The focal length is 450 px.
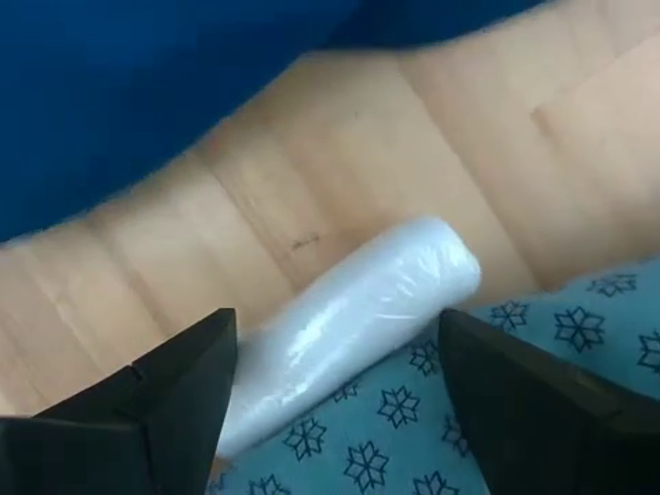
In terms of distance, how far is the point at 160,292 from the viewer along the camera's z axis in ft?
0.396

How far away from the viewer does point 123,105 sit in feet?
0.275

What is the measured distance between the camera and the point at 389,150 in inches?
4.73

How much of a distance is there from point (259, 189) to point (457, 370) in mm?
67

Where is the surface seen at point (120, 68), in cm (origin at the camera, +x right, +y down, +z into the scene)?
(-3.9, -3.3, 7.9)

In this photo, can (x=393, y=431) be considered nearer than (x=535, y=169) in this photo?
Yes

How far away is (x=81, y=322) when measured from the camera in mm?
121

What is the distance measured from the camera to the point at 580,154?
4.79 inches

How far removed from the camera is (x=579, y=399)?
66mm

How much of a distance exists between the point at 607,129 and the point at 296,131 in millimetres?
82

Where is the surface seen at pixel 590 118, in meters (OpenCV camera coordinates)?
(0.069, -0.034, 0.121)

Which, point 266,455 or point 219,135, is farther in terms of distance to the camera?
point 219,135

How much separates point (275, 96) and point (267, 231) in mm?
36

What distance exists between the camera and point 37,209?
9.4 centimetres

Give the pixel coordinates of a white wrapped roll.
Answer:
[378,299]

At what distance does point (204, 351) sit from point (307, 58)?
0.264ft

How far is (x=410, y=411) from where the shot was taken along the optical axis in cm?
9.4
